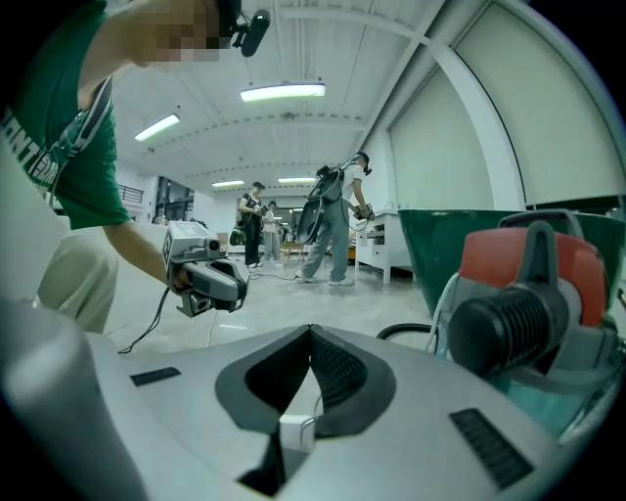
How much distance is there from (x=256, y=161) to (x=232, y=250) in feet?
10.250

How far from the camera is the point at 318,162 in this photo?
3.904 m

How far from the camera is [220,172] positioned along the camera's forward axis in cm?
401.2

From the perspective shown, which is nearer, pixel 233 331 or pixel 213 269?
pixel 213 269

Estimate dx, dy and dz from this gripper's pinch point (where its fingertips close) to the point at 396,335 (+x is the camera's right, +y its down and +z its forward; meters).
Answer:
(0.381, 0.312, 0.468)

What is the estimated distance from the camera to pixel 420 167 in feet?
4.921

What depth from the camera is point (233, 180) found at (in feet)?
13.379

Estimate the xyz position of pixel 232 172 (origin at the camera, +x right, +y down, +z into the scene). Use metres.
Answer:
(-2.613, -2.620, 4.072)

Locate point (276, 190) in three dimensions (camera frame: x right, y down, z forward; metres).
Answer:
(-1.242, -2.119, 4.615)

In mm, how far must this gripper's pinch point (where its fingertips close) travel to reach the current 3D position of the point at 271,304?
948

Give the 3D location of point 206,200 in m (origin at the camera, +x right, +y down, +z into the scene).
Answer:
(-3.939, -2.002, 4.615)

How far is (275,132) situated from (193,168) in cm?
295.6

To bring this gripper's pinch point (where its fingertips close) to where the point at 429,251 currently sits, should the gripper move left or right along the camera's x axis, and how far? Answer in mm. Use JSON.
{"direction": "right", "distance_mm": 556}

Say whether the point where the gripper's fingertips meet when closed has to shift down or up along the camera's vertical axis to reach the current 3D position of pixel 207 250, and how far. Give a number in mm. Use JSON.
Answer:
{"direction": "up", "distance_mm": 61}

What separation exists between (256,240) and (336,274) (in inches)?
68.77

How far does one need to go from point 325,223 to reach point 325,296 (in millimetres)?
677

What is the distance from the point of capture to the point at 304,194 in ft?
15.226

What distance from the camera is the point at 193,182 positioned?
400.5cm

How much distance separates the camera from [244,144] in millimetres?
2803

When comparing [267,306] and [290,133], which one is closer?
[267,306]

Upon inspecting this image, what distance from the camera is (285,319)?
770mm

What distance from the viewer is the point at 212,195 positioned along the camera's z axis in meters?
4.611

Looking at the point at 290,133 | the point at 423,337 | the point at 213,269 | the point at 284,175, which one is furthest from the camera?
the point at 284,175

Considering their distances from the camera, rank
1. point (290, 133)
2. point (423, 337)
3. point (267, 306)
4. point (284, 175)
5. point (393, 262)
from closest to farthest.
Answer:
1. point (423, 337)
2. point (267, 306)
3. point (393, 262)
4. point (290, 133)
5. point (284, 175)

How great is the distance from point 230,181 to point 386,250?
4.874 m

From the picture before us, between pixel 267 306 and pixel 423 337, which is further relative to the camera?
pixel 267 306

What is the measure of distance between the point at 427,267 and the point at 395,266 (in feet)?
2.848
